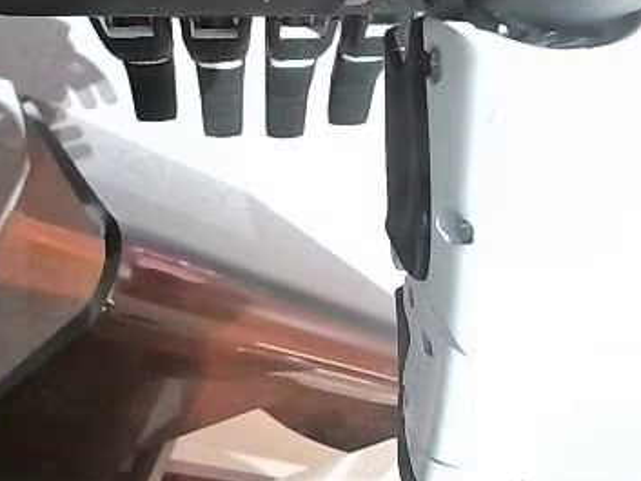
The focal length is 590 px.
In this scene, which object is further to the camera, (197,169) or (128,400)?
(197,169)

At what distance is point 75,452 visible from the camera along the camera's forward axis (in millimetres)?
326

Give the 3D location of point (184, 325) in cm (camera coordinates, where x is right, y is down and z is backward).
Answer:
(-5.6, 3.5, -24.3)

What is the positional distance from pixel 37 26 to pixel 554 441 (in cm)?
112.0

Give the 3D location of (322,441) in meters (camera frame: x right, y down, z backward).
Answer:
(-0.001, 0.128, -0.403)

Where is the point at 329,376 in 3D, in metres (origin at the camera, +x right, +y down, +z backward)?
(0.003, 0.067, -0.310)

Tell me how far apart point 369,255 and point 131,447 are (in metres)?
0.532

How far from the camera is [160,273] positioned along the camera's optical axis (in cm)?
23.7

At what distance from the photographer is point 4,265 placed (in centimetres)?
54.2

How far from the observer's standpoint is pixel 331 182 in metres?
0.763

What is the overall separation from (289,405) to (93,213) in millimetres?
150

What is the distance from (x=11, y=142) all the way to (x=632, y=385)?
127.2 centimetres

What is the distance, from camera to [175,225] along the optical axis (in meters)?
0.290

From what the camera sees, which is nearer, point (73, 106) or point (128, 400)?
point (128, 400)

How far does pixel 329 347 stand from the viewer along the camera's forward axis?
0.303 meters

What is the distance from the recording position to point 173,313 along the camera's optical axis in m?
0.239

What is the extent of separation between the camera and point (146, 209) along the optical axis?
0.969 ft

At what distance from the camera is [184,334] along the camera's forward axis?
0.805 ft

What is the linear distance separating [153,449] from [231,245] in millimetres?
129

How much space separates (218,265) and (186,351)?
0.039 m
